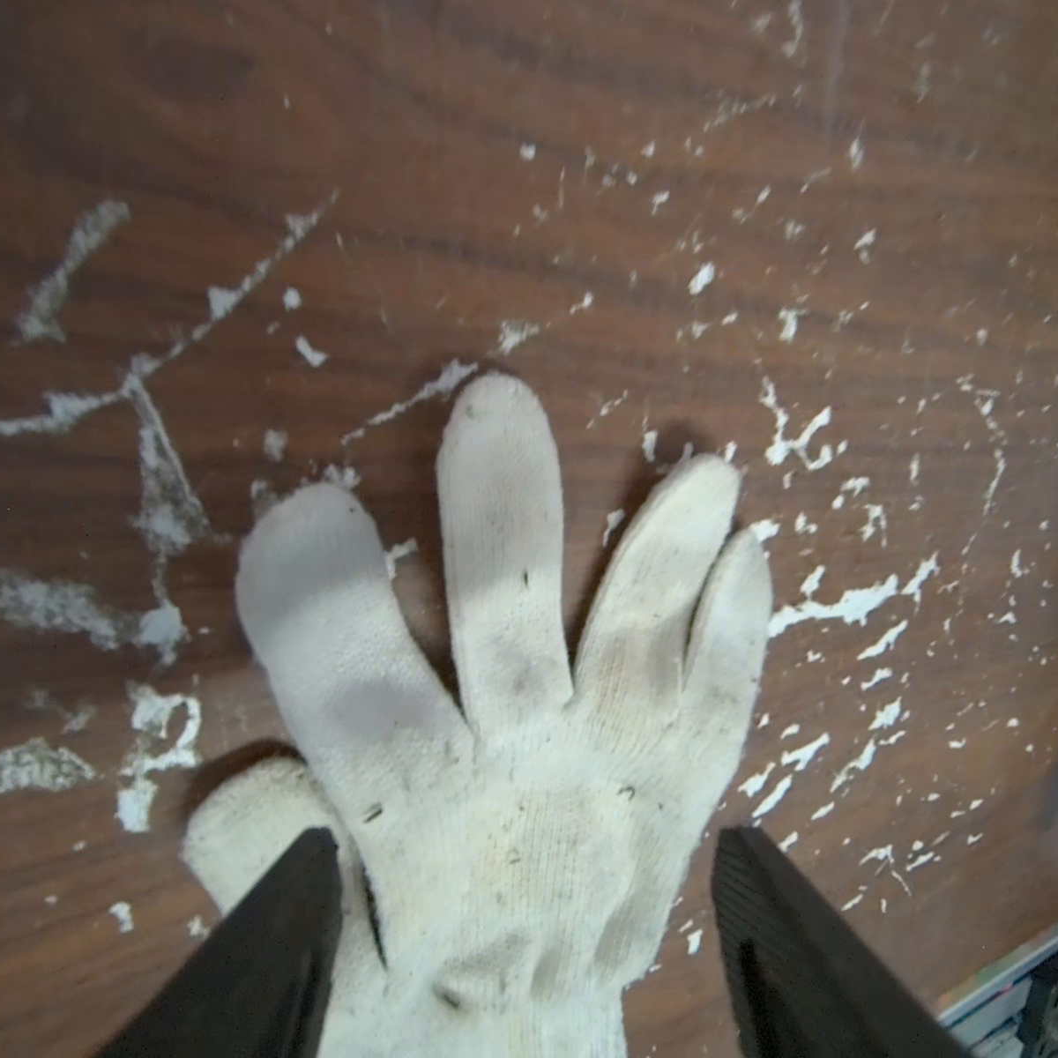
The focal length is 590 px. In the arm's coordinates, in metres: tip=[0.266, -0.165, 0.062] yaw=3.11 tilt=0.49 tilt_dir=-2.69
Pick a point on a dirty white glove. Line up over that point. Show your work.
Dirty white glove: at (520, 695)
Where the gripper would land: (443, 725)
Gap right in the picture ≈ 0.019 m
Gap up in the picture ≈ 0.003 m
Picture right, in the arm's axes = (cos(yaw), sin(yaw)) = (cos(3.11), sin(3.11)) = (-1.000, 0.032)
Picture up, in the arm's axes = (-sin(yaw), cos(yaw)) = (-0.032, -1.000)
Move = gap right × picture right + gap up × picture up = 0.019 × (-1.000, 0.032) + 0.003 × (-0.032, -1.000) = (-0.019, -0.002) m
Goal = tip + move = (0.266, -0.165) + (-0.019, -0.002) = (0.247, -0.167) m
Distance to move = √((-0.019)² + (-0.002)²) = 0.019 m
Lined up already (within 0.02 m)? 0.019 < 0.02, so yes
